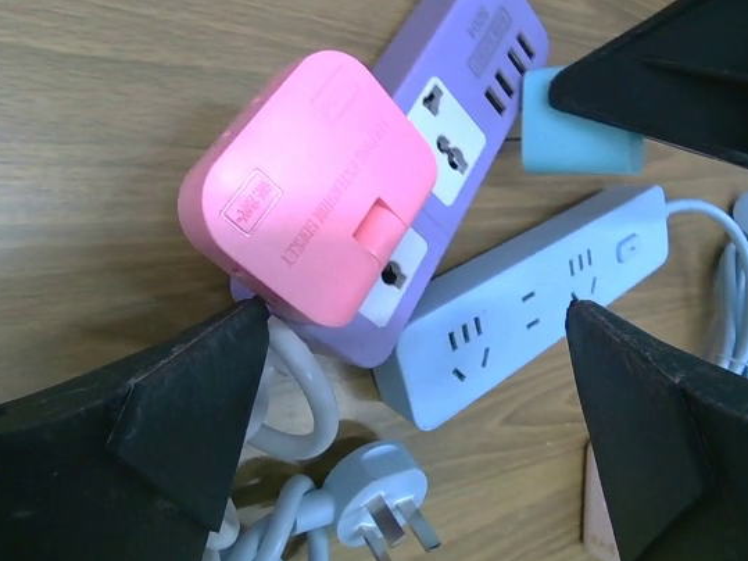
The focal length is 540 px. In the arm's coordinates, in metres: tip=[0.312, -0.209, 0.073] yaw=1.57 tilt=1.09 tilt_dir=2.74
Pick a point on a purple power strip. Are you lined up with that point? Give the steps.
Purple power strip: pixel (473, 35)
Where the gripper would land, going straight down: (371, 307)
Offset right in the picture ≈ 0.043 m
Offset up in the picture ≈ 0.099 m
Picture right, in the arm's axes = (cos(yaw), sin(yaw)) = (cos(1.57), sin(1.57)) = (0.001, 1.000)
Picture up, in the arm's axes = (-sin(yaw), cos(yaw)) = (-1.000, 0.001)
Move = offset right × picture right + offset up × picture up = 0.043 × (0.001, 1.000) + 0.099 × (-1.000, 0.001) = (-0.099, 0.043) m
Target = tip + move = (0.312, -0.209) + (-0.099, 0.043) = (0.213, -0.166) m
Distance to move = √((-0.099)² + 0.043²) = 0.108 m
Lined up (within 0.02 m)? 0.108 ≥ 0.02, so no
